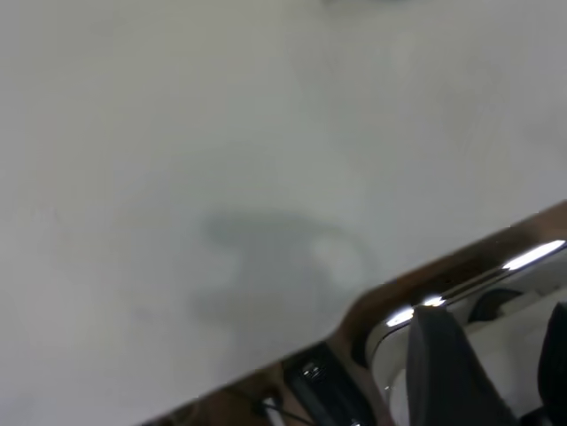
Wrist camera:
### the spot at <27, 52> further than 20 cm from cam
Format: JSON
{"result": true}

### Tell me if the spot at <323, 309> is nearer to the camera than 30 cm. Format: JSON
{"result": false}

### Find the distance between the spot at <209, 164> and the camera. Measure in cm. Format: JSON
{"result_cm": 52.9}

